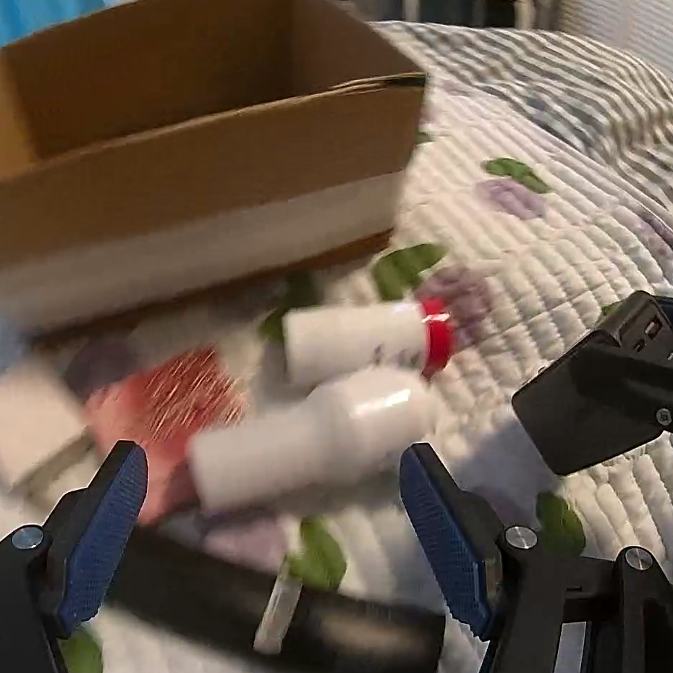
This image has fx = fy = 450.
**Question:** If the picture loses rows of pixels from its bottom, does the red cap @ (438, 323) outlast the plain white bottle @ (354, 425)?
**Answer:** Yes.

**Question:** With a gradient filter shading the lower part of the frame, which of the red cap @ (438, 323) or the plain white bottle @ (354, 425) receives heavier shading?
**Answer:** The plain white bottle.

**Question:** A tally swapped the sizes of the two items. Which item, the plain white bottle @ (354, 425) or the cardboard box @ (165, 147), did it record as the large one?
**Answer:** The plain white bottle.

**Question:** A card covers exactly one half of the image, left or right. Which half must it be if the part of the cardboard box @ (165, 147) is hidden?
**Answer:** Left.

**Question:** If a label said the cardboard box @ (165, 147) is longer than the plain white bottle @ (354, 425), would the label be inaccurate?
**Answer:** No.

